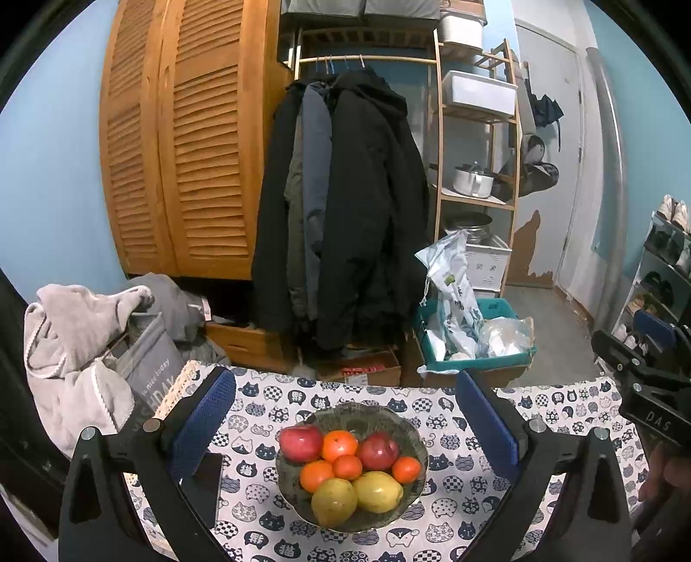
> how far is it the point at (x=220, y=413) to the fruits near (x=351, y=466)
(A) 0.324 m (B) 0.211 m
(A) 0.324 m
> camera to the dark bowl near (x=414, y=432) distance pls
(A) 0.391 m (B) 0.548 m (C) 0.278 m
(A) 0.391 m
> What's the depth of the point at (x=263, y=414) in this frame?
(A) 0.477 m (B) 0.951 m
(A) 0.477 m
